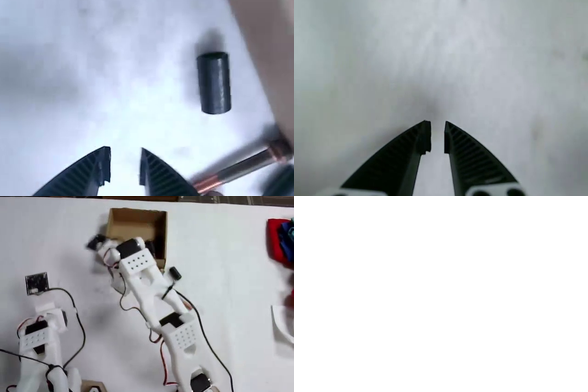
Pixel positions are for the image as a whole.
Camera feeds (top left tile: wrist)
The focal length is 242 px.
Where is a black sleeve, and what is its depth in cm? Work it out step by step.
Pixel: (213, 82)
Opposite edges: (212, 52), (216, 114)
Size in the image = √((216 - 212)² + (114 - 52)²) = 62 px
Actual size ≈ 3.6 cm
Distance = focal length × actual size / size in the image = 242 × 3.6 / 62 = 14.1 cm
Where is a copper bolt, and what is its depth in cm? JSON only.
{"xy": [237, 171], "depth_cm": 17.3}
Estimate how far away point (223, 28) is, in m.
0.146
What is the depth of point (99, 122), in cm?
17.0
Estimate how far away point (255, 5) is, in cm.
11.8
